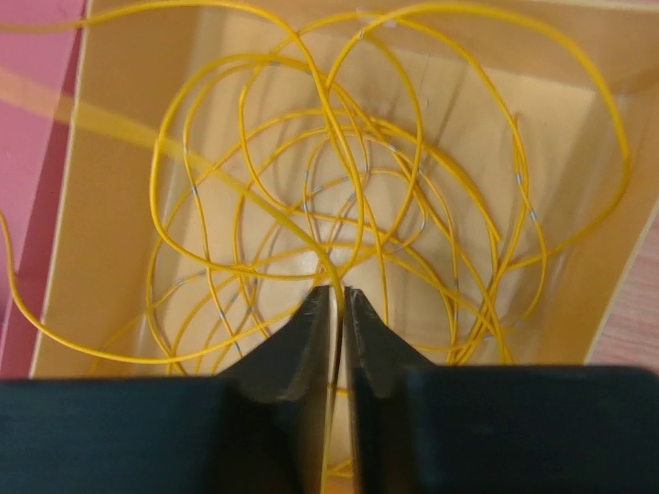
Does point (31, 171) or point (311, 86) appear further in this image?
point (31, 171)

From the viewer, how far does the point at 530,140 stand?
0.545ft

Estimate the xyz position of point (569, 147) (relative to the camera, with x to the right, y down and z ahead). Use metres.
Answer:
(0.090, -0.037, 0.162)

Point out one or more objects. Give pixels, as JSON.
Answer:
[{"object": "yellow cable", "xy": [214, 177]}]

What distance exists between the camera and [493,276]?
6.80 inches

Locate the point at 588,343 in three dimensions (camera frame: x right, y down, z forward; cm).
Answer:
(7.1, 2.6, 11.9)

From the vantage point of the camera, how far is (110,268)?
0.623 feet

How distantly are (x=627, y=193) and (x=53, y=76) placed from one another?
0.847 ft

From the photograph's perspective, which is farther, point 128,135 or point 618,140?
point 128,135

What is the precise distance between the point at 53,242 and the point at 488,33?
0.541 ft

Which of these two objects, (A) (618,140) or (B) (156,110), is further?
(B) (156,110)

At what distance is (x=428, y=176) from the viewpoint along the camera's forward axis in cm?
17.8

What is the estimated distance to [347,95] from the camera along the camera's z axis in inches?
7.06

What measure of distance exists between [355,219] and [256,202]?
0.138 ft

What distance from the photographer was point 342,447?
20.0cm

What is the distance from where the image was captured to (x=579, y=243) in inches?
6.22

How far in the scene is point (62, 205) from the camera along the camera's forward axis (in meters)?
0.159

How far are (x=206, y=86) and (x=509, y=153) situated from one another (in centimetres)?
13.5
